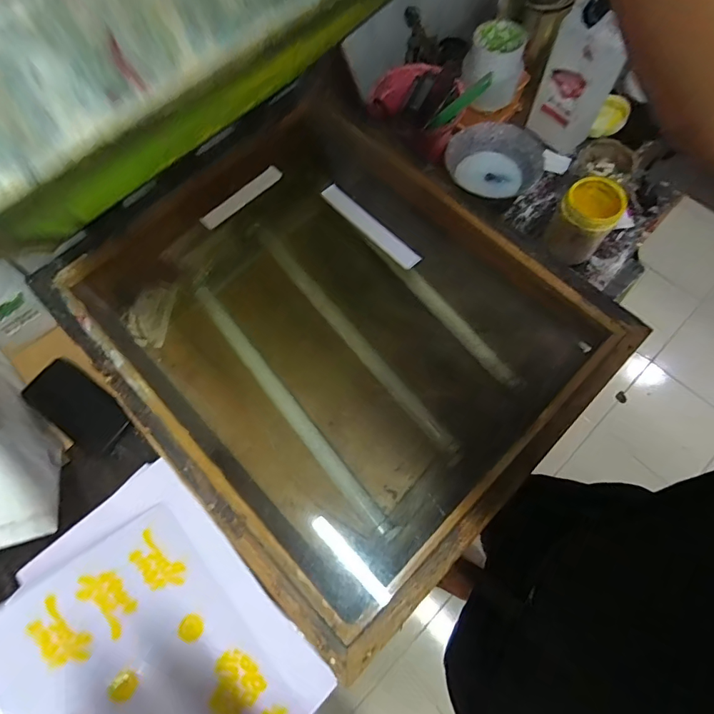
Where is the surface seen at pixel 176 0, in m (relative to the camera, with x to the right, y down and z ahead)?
(-0.059, -0.116, 0.144)

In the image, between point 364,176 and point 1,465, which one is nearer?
point 1,465

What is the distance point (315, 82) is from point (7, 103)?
25.48 inches

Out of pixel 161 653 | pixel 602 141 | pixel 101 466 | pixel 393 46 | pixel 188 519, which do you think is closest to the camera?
pixel 161 653

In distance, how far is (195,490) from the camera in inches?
18.60

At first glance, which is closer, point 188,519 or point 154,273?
point 188,519

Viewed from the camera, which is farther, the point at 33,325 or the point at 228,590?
the point at 33,325

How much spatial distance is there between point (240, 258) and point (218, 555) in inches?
16.76

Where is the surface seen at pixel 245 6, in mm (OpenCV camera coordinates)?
(-39, -122, 154)

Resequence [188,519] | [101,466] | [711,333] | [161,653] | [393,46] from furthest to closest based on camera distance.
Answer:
1. [711,333]
2. [393,46]
3. [101,466]
4. [188,519]
5. [161,653]

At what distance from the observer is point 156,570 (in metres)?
0.52

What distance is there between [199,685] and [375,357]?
1.383 ft

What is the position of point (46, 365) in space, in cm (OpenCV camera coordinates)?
(-47.2, 1.2, 67.3)

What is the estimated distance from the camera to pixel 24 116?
132 millimetres

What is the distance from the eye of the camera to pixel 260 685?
0.48 m

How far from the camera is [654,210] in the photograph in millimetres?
721

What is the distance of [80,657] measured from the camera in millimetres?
456

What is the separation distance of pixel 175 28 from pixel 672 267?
5.653 feet

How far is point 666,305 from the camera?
1.58 meters

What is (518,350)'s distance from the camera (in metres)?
0.66

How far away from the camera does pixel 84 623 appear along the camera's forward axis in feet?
1.55

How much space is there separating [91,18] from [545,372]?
2.085 ft

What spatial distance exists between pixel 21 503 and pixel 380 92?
29.50 inches
